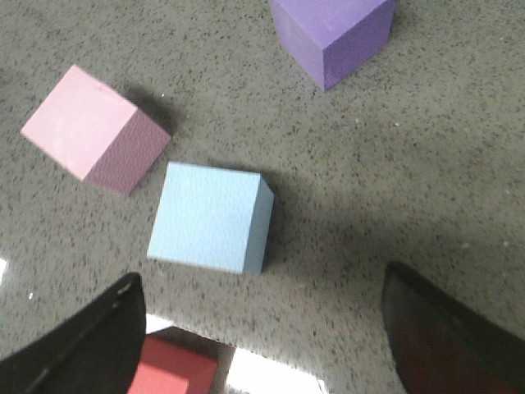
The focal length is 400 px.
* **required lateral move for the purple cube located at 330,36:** Right
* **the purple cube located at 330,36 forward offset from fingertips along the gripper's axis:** 17.3 cm
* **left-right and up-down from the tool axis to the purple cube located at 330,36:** 4.0 cm to the right, then 7.0 cm up
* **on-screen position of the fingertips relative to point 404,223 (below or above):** Below
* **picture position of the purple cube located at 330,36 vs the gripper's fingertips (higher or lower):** Higher
